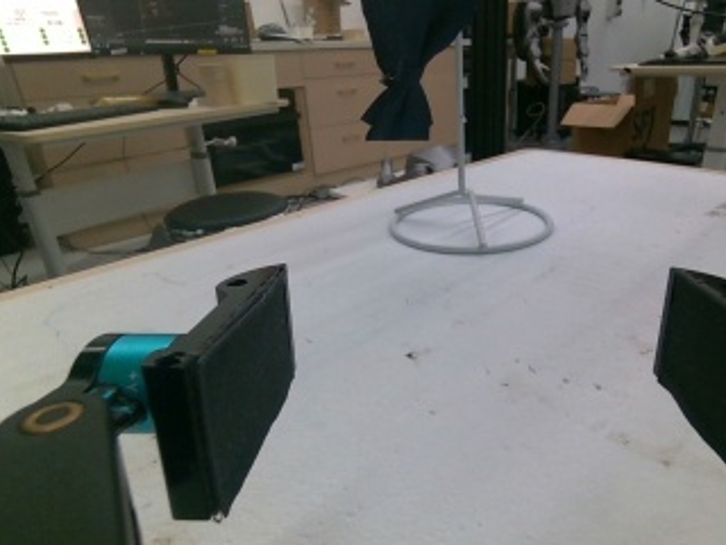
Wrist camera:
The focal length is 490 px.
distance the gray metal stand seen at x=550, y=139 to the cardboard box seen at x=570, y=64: 0.587 m.
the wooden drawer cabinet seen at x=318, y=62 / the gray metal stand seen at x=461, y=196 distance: 2.607 m.
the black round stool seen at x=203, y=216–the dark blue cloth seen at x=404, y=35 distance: 1.071 m.
